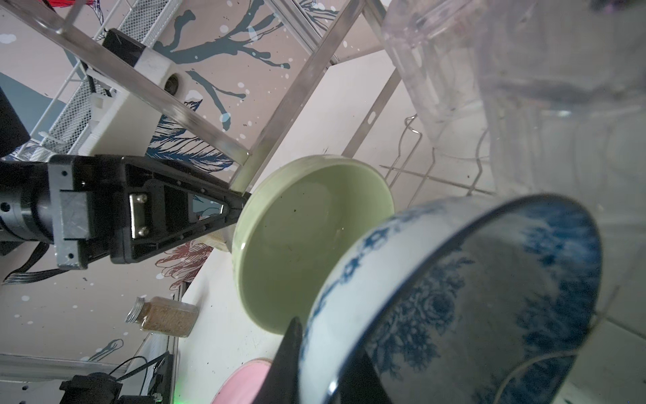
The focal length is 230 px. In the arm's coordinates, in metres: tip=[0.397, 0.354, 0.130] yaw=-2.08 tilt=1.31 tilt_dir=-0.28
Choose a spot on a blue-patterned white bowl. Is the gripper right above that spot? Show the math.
Blue-patterned white bowl: at (454, 297)
Spot straight below the gripper: (370, 346)
Gap right in the image ≈ 0.044 m
Gap up in the image ≈ 0.016 m
Image right, in the arm's axes = (cos(yaw), sin(yaw)) = (cos(-2.08), sin(-2.08)) = (-0.487, -0.873)
Image up, in the arm's axes = (-sin(yaw), cos(yaw)) = (0.873, -0.487)
Move = gap right * image right + gap up * image up = 0.044 * (-0.487, -0.873) + 0.016 * (0.873, -0.487) = (-0.007, -0.046) m
New position = tip + move = (0.397, 0.354) + (-0.007, -0.046) = (0.390, 0.308) m
Length of the move = sqrt((-0.007)^2 + (-0.046)^2) = 0.047 m
Lined up (within 0.02 m)? 0.047 >= 0.02, so no
